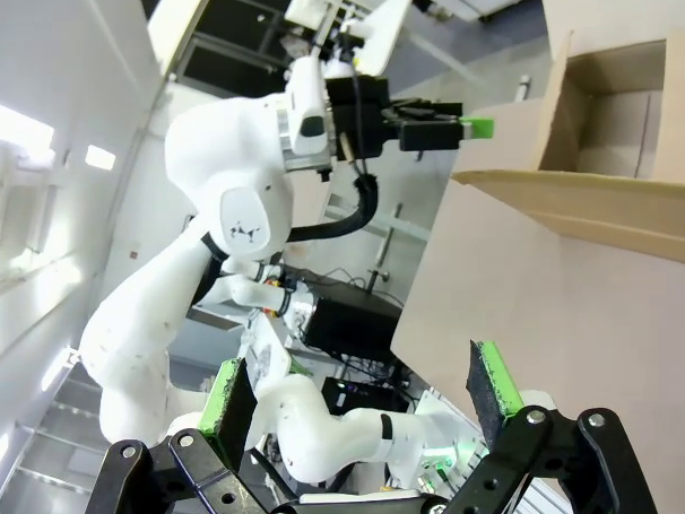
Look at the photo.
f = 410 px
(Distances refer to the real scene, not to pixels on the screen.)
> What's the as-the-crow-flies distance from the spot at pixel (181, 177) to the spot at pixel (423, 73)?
129.7 inches
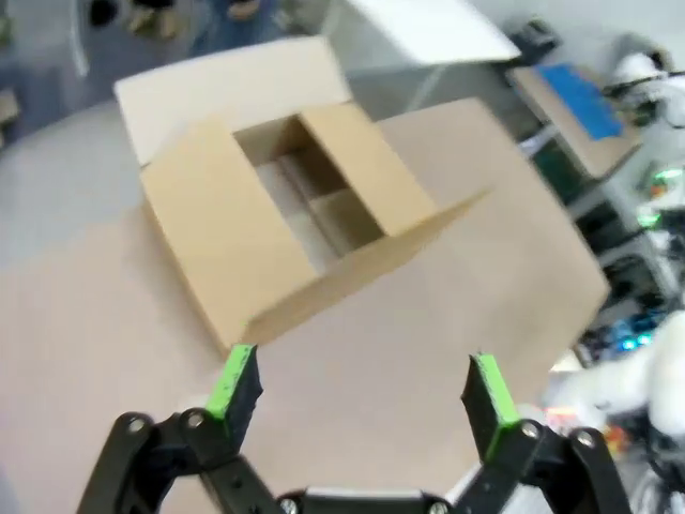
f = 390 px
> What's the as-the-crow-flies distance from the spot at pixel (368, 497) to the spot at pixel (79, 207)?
65.6 inches
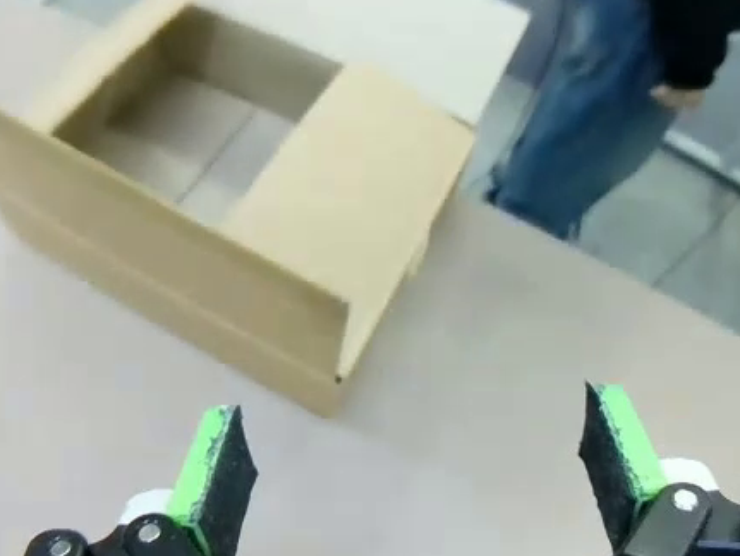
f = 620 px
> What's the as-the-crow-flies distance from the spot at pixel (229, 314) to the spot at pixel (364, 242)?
4.4 inches
